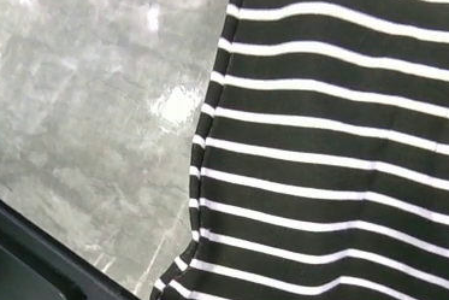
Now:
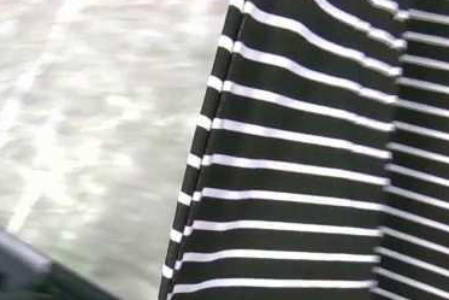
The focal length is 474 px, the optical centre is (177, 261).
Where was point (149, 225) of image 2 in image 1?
[63, 111]
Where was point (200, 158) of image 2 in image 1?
moved
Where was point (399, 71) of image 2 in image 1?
out of view
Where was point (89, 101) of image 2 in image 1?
out of view
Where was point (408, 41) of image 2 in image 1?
out of view
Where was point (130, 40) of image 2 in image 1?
out of view
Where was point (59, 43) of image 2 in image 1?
out of view
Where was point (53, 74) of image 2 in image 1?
out of view
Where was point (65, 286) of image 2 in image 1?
out of view
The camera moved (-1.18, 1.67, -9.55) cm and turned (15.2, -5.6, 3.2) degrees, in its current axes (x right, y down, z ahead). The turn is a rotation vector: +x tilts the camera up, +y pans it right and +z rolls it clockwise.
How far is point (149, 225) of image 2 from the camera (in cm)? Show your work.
Same point in image 1: (63, 111)
Lens distortion: small
Corrected for the turn = (63, 111) rotated by (-15.2, 5.6, -3.2) degrees = (111, 248)
Parallax in x = 111 - 149 = -38 px
Pixels from centre = 111 - 177 = -66 px
Depth = (focal length * move right - pixels from centre * move ahead) / parallax = (474 * (-1.18) - (-66) * (-9.55)) / (-38) = (-559.32 - 630.3) / (-38) = -1189.62 / (-38) = 31.3 cm
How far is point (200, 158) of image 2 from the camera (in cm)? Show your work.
Same point in image 1: it moved, so can't triangulate
Depth by eye ≈ 14.5 cm
